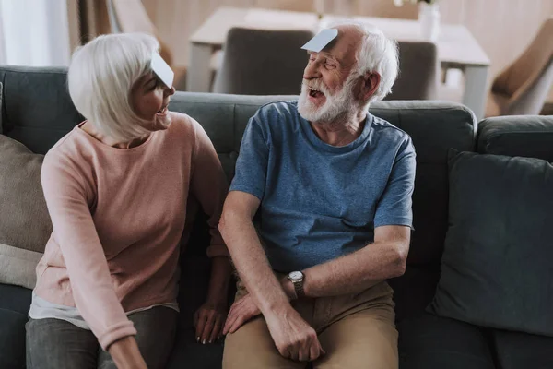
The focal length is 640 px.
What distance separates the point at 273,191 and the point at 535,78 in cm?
198

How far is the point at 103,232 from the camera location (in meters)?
1.49

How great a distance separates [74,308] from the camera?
58.2 inches

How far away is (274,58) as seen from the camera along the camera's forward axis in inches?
105

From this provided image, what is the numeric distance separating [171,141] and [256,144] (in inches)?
8.2

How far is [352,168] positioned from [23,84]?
998 mm

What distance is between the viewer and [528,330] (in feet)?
5.32

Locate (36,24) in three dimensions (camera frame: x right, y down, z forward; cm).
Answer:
(-131, -87, 349)

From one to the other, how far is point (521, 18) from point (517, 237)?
353 centimetres

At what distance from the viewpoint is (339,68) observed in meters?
1.57

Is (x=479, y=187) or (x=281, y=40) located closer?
(x=479, y=187)

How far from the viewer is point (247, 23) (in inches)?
136

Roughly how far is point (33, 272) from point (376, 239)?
0.89 m

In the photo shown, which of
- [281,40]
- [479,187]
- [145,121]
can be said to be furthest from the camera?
[281,40]

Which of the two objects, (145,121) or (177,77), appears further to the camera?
(177,77)

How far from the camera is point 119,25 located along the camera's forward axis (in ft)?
11.1

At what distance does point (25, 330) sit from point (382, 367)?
873mm

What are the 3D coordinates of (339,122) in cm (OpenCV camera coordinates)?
(16, -16, 160)

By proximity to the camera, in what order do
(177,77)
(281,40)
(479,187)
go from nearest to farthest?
(479,187)
(281,40)
(177,77)

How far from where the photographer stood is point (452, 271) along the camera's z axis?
1.70m

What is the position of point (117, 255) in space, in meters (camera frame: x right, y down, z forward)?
(-0.38, 0.17, 1.52)

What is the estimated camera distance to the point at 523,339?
162 cm

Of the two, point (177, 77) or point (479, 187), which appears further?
point (177, 77)
